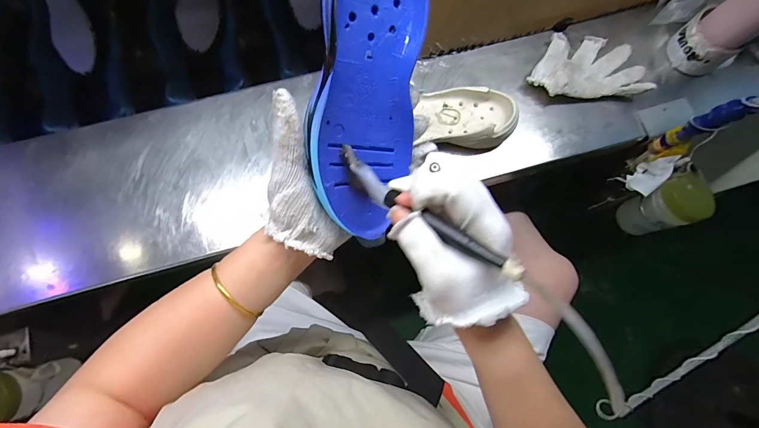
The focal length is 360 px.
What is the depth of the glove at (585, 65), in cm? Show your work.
Opposite edges: (527, 76), (656, 87)
Actual span ≈ 20.0 cm
Span in pixels = √((656 − 527)² + (87 − 76)²) = 129 px
Depth = focal length × actual span ÷ span in pixels = 360 × 20.0 ÷ 129 = 55.8 cm
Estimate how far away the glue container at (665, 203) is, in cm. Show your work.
Opposite edges: (615, 216), (712, 192)
Actual span ≈ 16.9 cm
Span in pixels = √((712 − 615)² + (216 − 192)²) = 100 px
Depth = focal length × actual span ÷ span in pixels = 360 × 16.9 ÷ 100 = 60.8 cm
